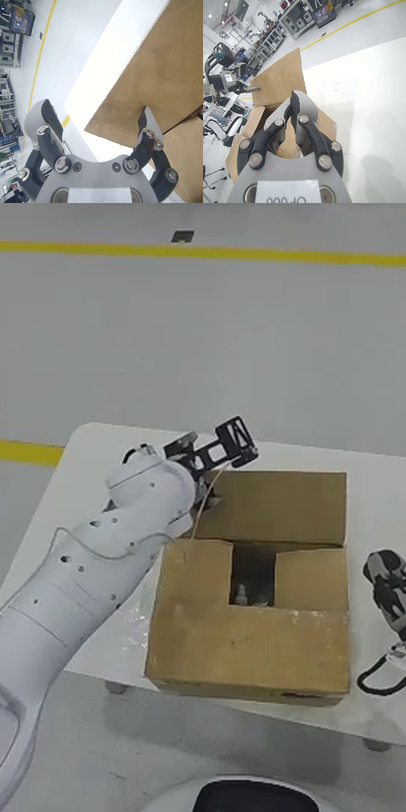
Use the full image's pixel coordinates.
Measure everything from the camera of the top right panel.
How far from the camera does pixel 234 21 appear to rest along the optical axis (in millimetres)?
4396

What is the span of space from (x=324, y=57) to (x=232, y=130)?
234.2 cm

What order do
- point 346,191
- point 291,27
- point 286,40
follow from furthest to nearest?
point 286,40 → point 291,27 → point 346,191

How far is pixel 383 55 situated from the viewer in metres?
0.319

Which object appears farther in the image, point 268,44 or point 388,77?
point 268,44

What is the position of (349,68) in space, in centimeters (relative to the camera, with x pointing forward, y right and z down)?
(38.5, 18.0, -13.4)

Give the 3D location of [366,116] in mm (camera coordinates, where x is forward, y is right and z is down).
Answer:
(263, 167, 42)

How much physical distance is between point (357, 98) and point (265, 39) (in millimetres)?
5106

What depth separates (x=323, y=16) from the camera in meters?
2.161

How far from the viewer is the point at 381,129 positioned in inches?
9.02

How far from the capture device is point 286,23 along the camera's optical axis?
9.518 ft

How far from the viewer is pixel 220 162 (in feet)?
6.756

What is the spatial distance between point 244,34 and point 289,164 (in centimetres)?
666.9

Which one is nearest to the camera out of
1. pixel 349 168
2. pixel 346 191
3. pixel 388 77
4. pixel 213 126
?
pixel 346 191

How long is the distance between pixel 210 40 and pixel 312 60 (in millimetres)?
5727

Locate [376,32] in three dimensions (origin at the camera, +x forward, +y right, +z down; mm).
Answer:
(1205, 975, -918)

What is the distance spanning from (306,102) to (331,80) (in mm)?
341

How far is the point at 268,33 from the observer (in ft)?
13.112

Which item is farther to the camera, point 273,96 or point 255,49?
point 255,49

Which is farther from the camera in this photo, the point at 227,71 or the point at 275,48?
the point at 275,48

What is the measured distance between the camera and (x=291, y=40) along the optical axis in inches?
138.69

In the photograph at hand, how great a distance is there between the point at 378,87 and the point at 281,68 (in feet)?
0.925

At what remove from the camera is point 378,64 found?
0.315 meters
